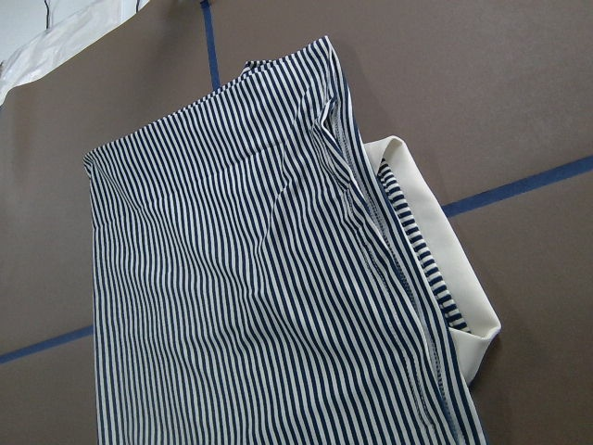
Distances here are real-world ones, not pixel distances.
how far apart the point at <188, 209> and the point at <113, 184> 11.4 centimetres
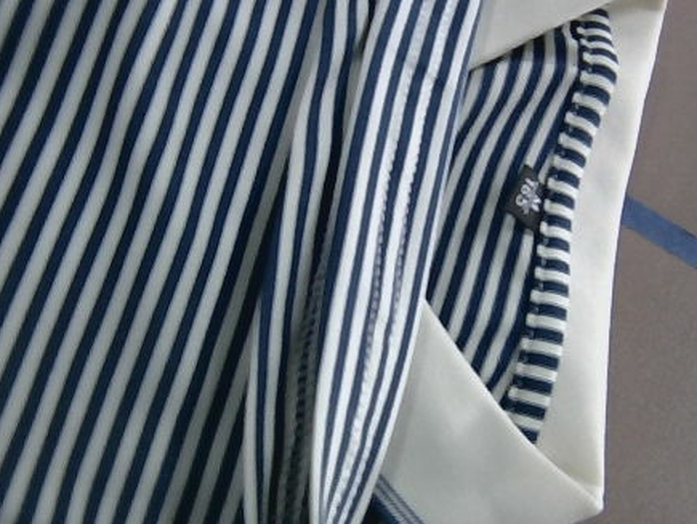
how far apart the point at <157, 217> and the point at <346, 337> 5.0 centimetres
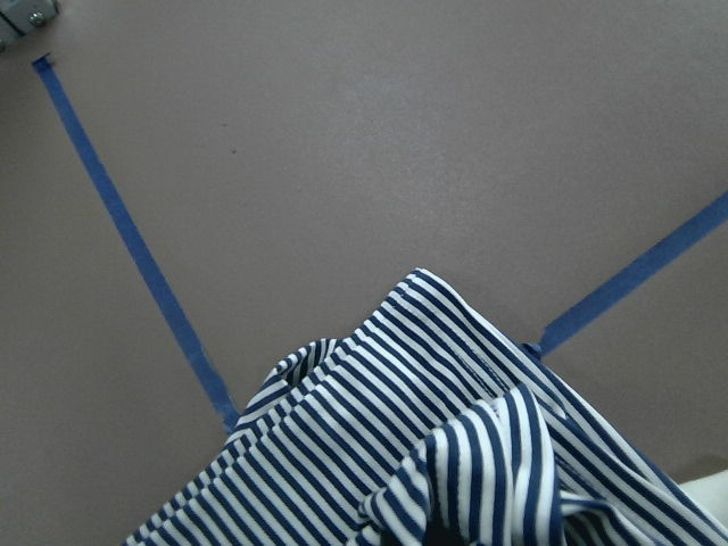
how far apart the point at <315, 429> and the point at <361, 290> 6.9 centimetres
